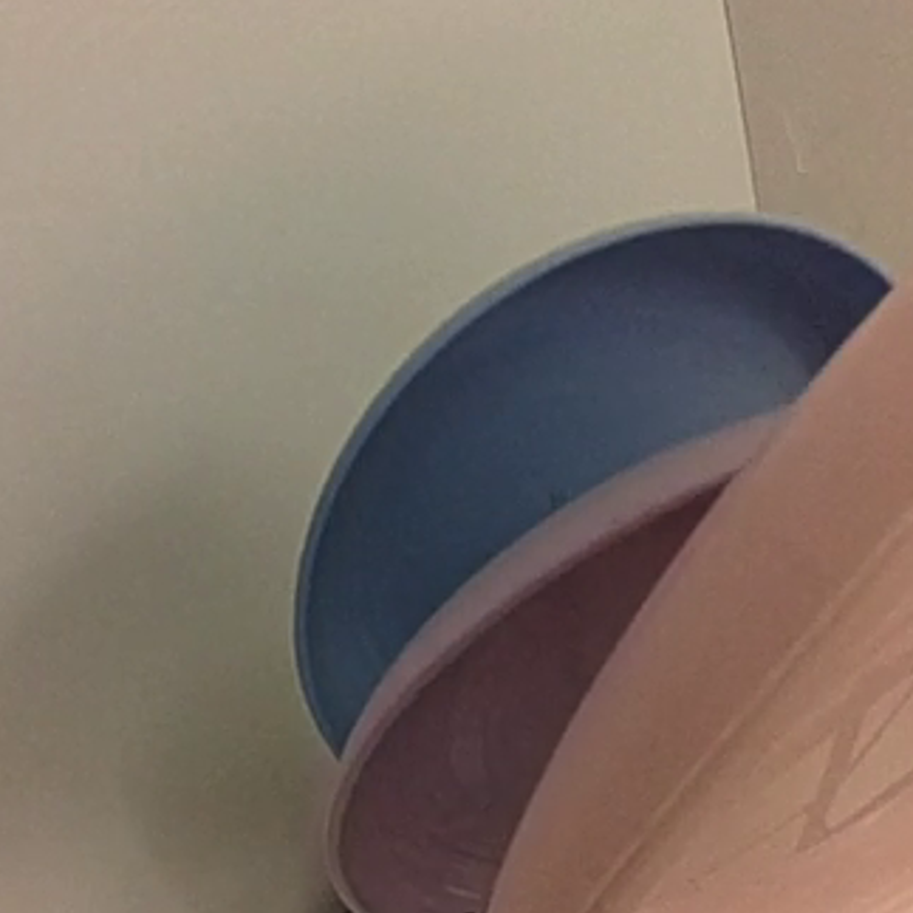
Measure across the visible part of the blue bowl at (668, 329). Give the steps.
Actual size ≈ 14.0 cm
Edge pixels: (296, 609), (794, 226)
Size in the image = √((794 − 296)² + (609 − 226)²) = 628 px
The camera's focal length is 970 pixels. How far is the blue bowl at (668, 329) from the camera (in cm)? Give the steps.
Distance from the camera = focal length × actual size ÷ size in the image = 970 × 14.0 ÷ 628 = 21.6 cm
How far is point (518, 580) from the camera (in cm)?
15.3
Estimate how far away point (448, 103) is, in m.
0.501
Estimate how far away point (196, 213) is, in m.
0.389
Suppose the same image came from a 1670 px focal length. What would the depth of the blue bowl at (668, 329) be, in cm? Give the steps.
Distance from the camera = focal length × actual size ÷ size in the image = 1670 × 14.0 ÷ 628 = 37.2 cm
